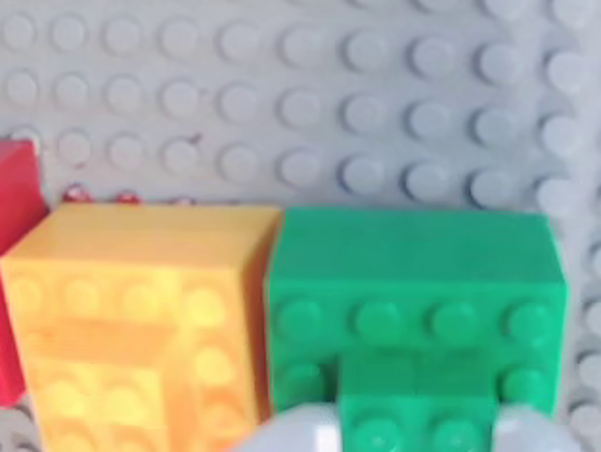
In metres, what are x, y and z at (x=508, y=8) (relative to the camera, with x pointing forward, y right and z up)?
(0.122, 0.025, 0.026)

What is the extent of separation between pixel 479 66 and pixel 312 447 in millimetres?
51

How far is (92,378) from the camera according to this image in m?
0.123

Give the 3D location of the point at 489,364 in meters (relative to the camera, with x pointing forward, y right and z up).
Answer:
(0.114, 0.021, -0.015)

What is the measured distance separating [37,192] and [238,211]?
32mm

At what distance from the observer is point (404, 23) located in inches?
4.99

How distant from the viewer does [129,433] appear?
0.412ft

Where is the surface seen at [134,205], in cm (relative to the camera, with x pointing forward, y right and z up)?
(14.4, -2.3, 0.3)

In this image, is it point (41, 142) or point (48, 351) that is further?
point (41, 142)

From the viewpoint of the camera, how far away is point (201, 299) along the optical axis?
12.4 centimetres

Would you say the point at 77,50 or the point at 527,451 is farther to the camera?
the point at 77,50

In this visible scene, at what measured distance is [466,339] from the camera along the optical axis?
11.4 cm

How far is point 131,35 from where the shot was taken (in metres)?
0.136

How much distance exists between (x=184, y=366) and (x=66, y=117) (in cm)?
4.1

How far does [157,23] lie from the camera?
0.442ft

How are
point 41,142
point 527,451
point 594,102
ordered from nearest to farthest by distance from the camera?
point 527,451 < point 594,102 < point 41,142

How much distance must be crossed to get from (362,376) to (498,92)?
0.040 metres

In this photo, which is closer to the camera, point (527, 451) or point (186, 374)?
point (527, 451)

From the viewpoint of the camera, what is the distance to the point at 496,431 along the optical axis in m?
0.110

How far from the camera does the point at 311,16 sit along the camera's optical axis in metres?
0.129

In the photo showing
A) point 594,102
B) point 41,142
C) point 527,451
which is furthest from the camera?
point 41,142

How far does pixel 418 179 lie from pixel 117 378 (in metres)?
0.045

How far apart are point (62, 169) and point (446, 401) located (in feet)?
0.224
